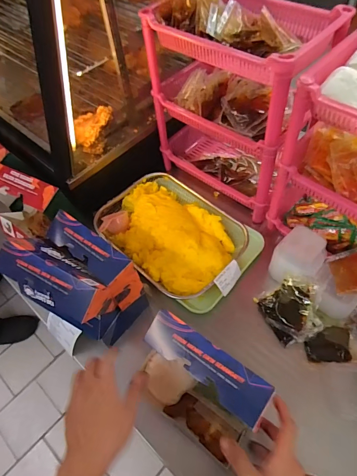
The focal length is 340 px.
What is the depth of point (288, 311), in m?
0.573
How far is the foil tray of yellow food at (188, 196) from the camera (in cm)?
68.8
